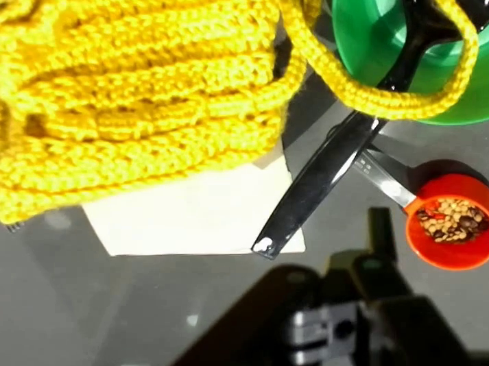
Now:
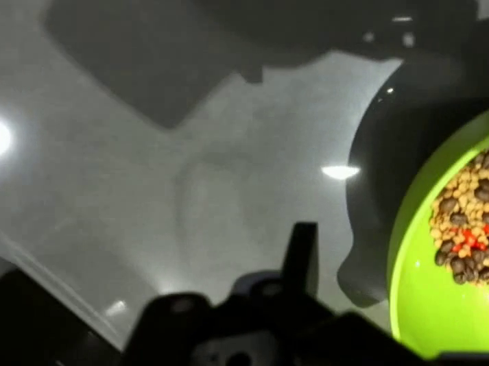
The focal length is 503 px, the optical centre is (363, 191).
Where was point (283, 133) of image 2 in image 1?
out of view
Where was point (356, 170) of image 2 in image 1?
out of view
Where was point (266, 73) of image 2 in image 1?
out of view
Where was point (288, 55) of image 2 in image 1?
out of view
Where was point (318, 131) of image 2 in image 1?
out of view
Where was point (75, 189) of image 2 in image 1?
out of view
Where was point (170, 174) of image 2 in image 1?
out of view
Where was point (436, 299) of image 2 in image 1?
out of view
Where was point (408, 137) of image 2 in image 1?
out of view
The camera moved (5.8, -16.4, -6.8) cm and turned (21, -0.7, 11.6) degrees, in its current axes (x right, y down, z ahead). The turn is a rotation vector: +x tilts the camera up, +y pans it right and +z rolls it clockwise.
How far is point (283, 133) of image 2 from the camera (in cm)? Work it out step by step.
Match in image 1: out of view, so can't triangulate
Depth ≈ 29.0 cm
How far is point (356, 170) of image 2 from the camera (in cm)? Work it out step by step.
Match in image 1: out of view, so can't triangulate
Depth ≈ 30.1 cm
